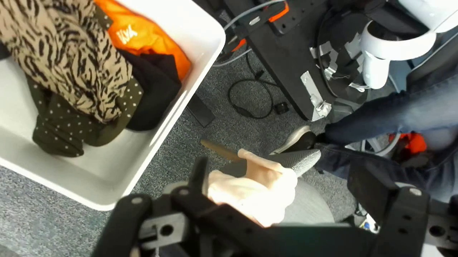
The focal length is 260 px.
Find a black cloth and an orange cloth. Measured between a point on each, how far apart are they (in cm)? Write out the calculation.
Black cloth: pixel (155, 72), depth ~ 42.0 cm
Orange cloth: pixel (139, 36), depth ~ 43.2 cm
Gap in the image plane ~ 6.9 cm
Depth gap = 43.2 - 42.0 = 1.2 cm
Straight-line distance = sqrt(gap in the image plane**2 + depth gap**2) = sqrt(6.9**2 + 1.2**2) = 7.0 cm
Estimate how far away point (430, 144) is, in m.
0.805
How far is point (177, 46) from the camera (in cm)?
47.7
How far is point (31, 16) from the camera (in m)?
0.345
